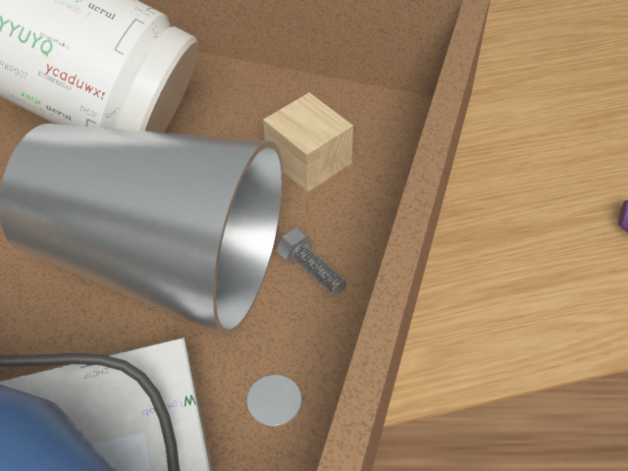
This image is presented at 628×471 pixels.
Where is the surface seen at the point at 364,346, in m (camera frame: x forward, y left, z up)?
(0.269, -0.018, -0.040)

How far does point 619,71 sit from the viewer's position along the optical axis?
0.48 metres

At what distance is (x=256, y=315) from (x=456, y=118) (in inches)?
5.23

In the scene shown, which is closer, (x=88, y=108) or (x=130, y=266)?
(x=130, y=266)

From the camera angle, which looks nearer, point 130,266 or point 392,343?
point 392,343

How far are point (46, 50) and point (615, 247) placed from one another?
299mm

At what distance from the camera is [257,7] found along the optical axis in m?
0.45

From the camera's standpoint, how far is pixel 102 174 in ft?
1.03

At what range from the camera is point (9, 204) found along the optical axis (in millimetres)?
325

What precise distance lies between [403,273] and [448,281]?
0.313 feet

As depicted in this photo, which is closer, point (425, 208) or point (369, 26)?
point (425, 208)

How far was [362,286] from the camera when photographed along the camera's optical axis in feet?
1.23

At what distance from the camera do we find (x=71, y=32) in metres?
0.34

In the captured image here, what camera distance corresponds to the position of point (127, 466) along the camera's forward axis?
0.944 ft

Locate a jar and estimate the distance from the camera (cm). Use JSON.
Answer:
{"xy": [94, 62], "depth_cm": 34.6}

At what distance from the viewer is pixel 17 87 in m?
0.36

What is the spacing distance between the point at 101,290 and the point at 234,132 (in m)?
0.13

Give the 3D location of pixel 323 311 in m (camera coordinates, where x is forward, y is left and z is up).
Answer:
(0.364, -0.005, -0.037)

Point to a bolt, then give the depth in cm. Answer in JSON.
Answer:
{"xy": [309, 260], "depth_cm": 36.9}
